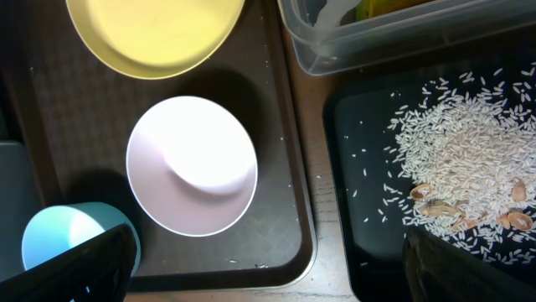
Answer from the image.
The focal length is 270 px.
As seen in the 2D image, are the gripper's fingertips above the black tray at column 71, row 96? no
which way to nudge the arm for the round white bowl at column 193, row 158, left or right left
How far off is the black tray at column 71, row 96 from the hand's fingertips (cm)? 30.8 cm
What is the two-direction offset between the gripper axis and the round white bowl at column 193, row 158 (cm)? left 7.4 cm and down 5.1 cm
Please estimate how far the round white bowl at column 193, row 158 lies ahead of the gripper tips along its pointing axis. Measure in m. 0.173 m
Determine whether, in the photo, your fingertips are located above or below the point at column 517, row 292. above
